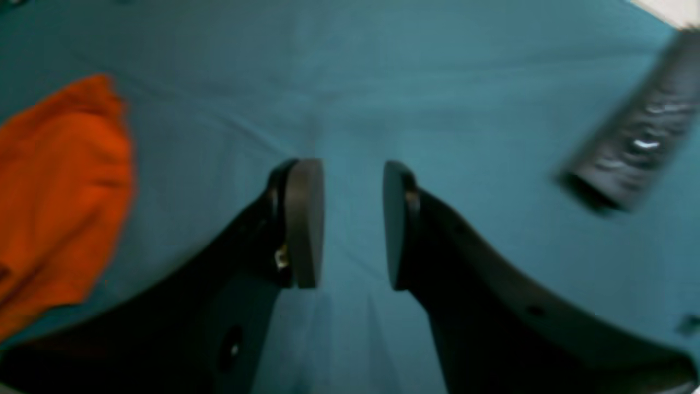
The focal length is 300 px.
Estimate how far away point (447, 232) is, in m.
0.075
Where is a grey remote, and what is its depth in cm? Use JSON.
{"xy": [629, 154], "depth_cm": 18.8}
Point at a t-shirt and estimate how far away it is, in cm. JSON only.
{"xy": [59, 191], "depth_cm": 21.4}
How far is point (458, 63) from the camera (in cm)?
21.6
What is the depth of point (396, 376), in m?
0.192
